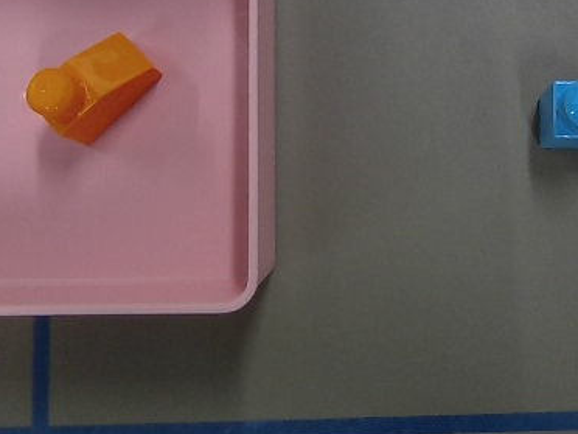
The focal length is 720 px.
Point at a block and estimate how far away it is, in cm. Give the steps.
Pixel: (83, 95)
Edge pixels: (48, 122), (135, 43)
Size in pixels = √((135 - 48)² + (122 - 43)²) = 118 px
True size ≈ 6.7 cm
Distance from the camera = focal length · true size / size in pixels = 720 · 6.7 / 118 = 40.9 cm
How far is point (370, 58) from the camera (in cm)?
43.1
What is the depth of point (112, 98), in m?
0.409
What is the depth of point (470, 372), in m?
0.396
